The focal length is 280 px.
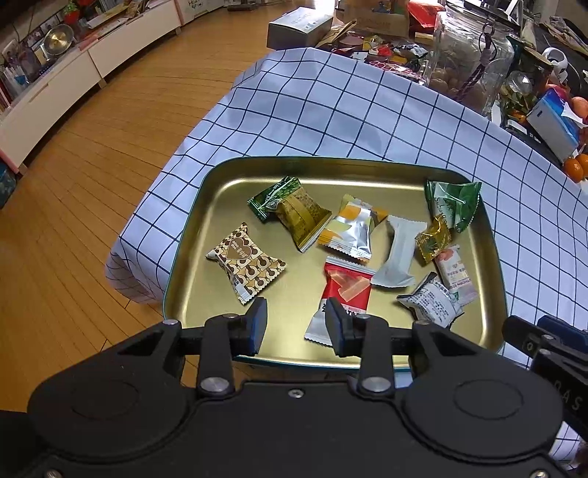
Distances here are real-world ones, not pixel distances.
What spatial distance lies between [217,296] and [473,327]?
24.7cm

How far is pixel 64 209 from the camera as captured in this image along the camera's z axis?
28.56 inches

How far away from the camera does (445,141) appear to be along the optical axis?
12.24 inches

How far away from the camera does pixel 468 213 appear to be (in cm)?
24.3

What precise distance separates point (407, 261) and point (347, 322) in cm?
15.4

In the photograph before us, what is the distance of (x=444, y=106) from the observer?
11.89 inches

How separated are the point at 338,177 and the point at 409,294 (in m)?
0.150

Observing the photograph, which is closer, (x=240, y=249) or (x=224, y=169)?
(x=240, y=249)

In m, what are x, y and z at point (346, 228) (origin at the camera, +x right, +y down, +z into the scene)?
(0.047, -0.010, 0.257)

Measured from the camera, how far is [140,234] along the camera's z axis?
0.943 feet

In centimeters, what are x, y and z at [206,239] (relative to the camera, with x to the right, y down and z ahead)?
(-9.3, 0.0, 27.3)

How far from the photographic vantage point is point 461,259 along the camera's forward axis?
0.251 metres

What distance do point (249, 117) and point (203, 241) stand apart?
0.651 ft

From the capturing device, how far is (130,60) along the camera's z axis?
1278 mm

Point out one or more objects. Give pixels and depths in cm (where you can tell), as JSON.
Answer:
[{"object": "red packet", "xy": [343, 294]}, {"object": "gold tin tray", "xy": [220, 191], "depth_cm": 30.4}, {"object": "brown heart-patterned packet", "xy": [244, 263], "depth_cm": 23.8}]

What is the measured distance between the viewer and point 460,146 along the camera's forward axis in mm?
307

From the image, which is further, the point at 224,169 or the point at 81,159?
the point at 81,159

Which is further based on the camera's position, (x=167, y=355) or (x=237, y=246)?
(x=237, y=246)
